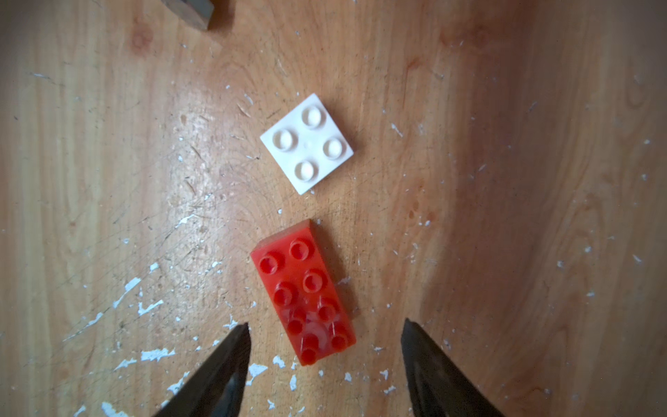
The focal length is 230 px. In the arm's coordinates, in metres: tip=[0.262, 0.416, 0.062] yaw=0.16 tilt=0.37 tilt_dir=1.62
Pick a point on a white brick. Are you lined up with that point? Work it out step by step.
White brick: pixel (306, 142)
Spot straight below the gripper: (326, 308)
Offset right in the picture ≈ -0.010 m
Offset up in the picture ≈ 0.076 m
Picture right, in the arm's axes = (cos(yaw), sin(yaw)) = (cos(0.16), sin(0.16)) = (0.987, 0.159)
Picture up, in the arm's axes = (-sin(yaw), cos(yaw)) = (-0.159, 0.987)
Move = offset right × picture right + offset up × picture up = -0.010 × (0.987, 0.159) + 0.076 × (-0.159, 0.987) = (-0.022, 0.073) m
Target = tip + move = (0.262, 0.416) + (-0.022, 0.073) = (0.240, 0.489) m
Length of the move = √((-0.022)² + 0.073²) = 0.076 m
Lined up (within 0.02 m)? 0.076 ≥ 0.02, so no
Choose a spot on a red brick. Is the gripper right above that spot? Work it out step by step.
Red brick: pixel (303, 292)
Spot straight below the gripper: (326, 308)
Offset right in the picture ≈ -0.012 m
Offset up in the picture ≈ 0.007 m
Picture right, in the arm's axes = (cos(yaw), sin(yaw)) = (cos(0.16), sin(0.16)) = (0.987, 0.159)
Picture up, in the arm's axes = (-sin(yaw), cos(yaw)) = (-0.159, 0.987)
Move = offset right × picture right + offset up × picture up = -0.012 × (0.987, 0.159) + 0.007 × (-0.159, 0.987) = (-0.013, 0.005) m
Target = tip + move = (0.262, 0.416) + (-0.013, 0.005) = (0.249, 0.421) m
Length of the move = √((-0.013)² + 0.005²) = 0.014 m
Lined up (within 0.02 m)? 0.014 < 0.02, so yes
